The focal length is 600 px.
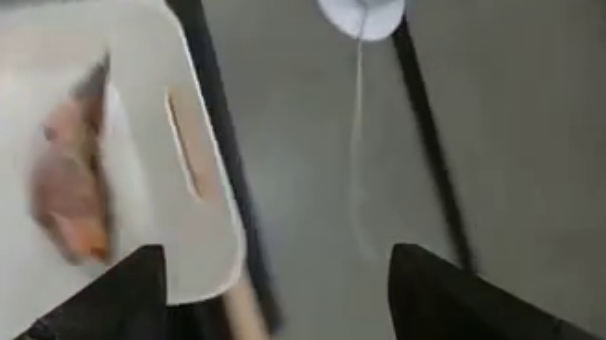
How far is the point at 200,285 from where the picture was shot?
265 millimetres

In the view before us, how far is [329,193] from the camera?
143.4cm

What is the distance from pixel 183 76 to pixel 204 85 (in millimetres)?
23

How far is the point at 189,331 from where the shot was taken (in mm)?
325

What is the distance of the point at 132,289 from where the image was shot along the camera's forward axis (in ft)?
0.270

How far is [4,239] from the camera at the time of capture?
0.281 metres

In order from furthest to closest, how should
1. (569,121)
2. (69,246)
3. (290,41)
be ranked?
(569,121) → (290,41) → (69,246)

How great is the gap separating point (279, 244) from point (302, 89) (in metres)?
0.375

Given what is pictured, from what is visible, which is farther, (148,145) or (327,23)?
(327,23)

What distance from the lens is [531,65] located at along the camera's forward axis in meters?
1.939

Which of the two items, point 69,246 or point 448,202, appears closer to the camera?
point 69,246

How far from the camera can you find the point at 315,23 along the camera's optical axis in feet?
4.924

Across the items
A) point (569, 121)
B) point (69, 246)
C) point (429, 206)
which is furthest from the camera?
point (569, 121)

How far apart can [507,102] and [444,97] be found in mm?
252

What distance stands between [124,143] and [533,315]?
237 millimetres

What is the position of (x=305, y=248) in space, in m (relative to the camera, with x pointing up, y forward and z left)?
(-0.178, 1.371, -0.002)

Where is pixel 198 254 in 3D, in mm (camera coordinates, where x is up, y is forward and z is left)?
(-39, 273, 48)

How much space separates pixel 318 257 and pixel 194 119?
1.134 m

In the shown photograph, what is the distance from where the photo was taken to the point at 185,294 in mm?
263

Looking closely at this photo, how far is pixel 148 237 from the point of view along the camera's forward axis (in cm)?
27.9

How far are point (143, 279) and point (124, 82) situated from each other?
8.15 inches

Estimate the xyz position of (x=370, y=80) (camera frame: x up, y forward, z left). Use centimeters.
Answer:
(22.8, 156.4, -16.6)
